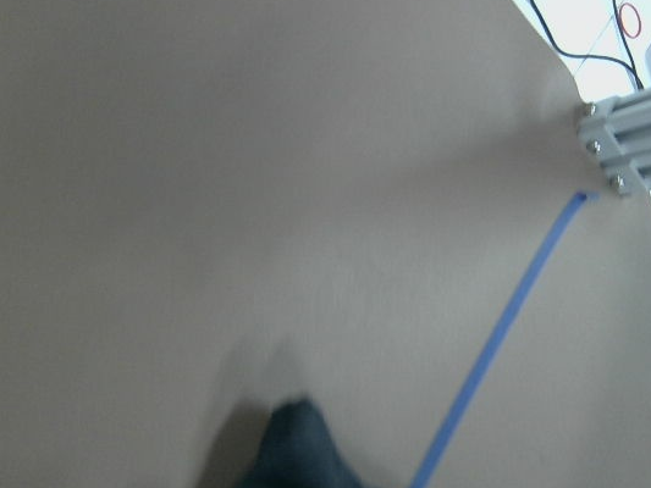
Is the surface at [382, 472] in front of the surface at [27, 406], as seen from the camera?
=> Nope.
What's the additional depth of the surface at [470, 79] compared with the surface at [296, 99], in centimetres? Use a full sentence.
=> Relative to the surface at [296, 99], the surface at [470, 79] is further back by 6.3 centimeters.
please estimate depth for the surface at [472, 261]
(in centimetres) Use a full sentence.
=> The surface at [472, 261] appears at a camera distance of 33.7 centimeters.
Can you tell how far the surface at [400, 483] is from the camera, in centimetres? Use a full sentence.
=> The distance from the camera to the surface at [400, 483] comes out to 29.6 centimeters.
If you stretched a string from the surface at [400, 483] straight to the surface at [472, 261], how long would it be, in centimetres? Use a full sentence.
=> The segment joining the surface at [400, 483] and the surface at [472, 261] has a length of 13.1 centimeters.
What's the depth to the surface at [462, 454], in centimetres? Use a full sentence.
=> The surface at [462, 454] is at a depth of 31.7 centimeters.
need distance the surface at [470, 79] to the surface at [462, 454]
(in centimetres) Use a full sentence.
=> The estimated distance from the surface at [462, 454] to the surface at [470, 79] is 22.5 centimeters.
